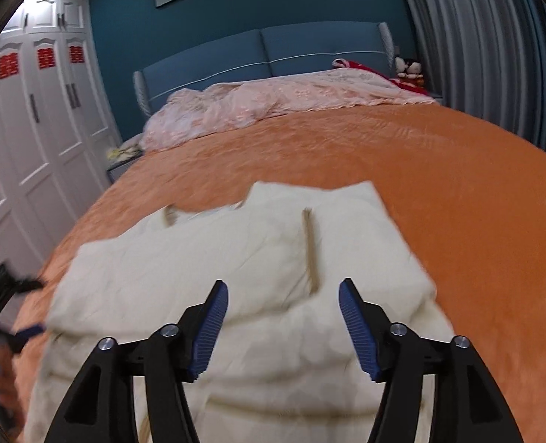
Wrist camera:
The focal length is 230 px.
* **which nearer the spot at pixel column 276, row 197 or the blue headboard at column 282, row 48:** the spot at pixel column 276, row 197
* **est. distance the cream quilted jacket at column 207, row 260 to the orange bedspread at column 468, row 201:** 40.1 centimeters
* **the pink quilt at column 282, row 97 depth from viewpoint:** 105.3 centimeters
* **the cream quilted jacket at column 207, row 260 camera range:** 26.8 centimeters
